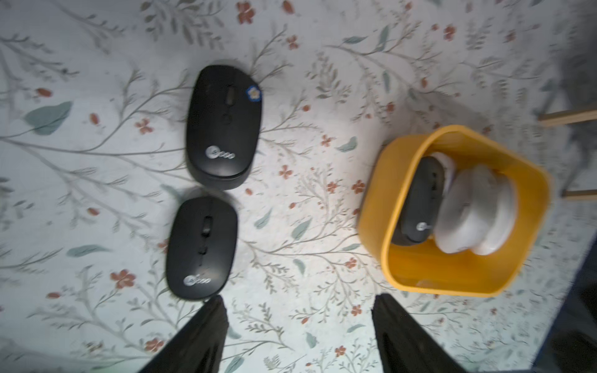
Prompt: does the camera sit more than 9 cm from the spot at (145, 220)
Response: Yes.

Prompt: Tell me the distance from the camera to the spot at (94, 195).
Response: 17.2 cm.

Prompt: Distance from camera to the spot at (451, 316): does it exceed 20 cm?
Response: Yes.

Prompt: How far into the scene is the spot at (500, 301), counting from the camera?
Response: 40.6 cm.

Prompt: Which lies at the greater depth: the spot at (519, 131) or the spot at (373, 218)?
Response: The spot at (519, 131).

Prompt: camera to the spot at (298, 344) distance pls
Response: 27.1 cm.

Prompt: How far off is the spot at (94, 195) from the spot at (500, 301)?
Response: 64.1 cm.

